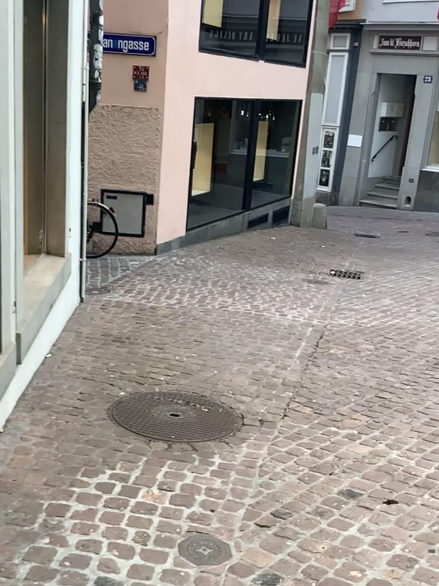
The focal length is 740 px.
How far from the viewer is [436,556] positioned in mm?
2613

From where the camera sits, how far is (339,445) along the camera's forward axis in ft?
12.0

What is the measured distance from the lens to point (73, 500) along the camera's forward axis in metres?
2.89

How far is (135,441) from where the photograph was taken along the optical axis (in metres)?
3.53

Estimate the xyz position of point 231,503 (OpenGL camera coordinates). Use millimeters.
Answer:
(52, -865, -2998)

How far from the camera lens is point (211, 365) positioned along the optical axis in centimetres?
479

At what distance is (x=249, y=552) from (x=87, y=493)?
731mm

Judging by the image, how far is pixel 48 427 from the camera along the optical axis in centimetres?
357

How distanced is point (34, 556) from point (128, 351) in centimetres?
247

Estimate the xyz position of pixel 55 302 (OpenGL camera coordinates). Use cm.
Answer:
(-108, -7, -482)

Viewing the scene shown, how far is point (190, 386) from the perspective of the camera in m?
4.38

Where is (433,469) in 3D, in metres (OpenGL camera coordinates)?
(0.96, -0.80, -3.35)

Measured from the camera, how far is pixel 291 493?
3.11m

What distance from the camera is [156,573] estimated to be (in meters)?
2.46
